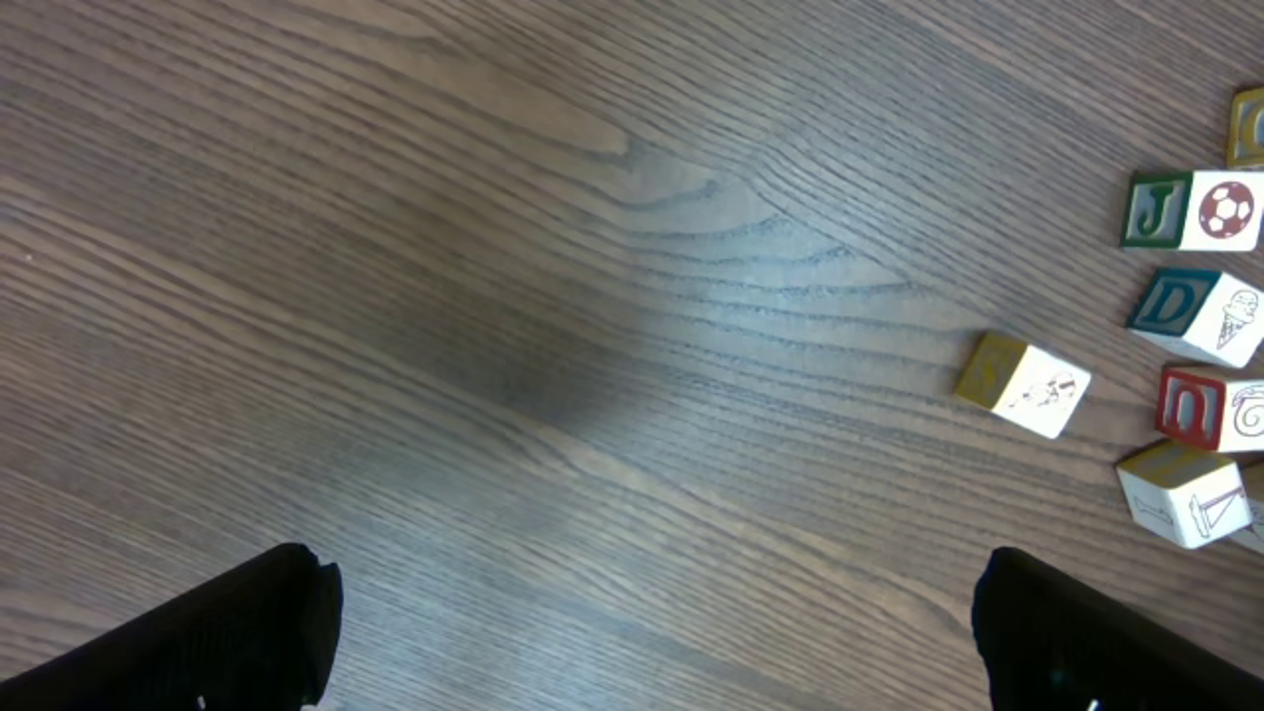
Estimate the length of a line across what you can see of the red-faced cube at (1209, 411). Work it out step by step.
Actual size ~ 3.4 cm
Endpoints: (1209, 368), (1209, 449)
Size in the image = 449 - 368 = 81 px
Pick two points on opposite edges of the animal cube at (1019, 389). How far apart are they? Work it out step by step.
Actual size ~ 2.8 cm
Endpoints: (1007, 417), (1038, 351)
Size in the image = sqrt((1038 - 1007)**2 + (417 - 351)**2) = 73 px
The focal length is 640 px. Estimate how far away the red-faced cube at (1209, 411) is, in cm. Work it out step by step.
Depth = focal length * actual size / size in the image = 640 * 3.4 / 81 = 26.9 cm
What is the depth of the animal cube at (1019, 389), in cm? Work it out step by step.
Depth = focal length * actual size / size in the image = 640 * 2.8 / 73 = 24.5 cm
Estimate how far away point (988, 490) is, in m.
0.292
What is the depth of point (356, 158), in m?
0.250
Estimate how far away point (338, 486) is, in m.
0.274
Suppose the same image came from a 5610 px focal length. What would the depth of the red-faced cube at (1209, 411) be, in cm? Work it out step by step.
Depth = focal length * actual size / size in the image = 5610 * 3.4 / 81 = 235.5 cm
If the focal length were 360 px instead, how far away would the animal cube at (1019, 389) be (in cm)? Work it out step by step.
Depth = focal length * actual size / size in the image = 360 * 2.8 / 73 = 13.8 cm
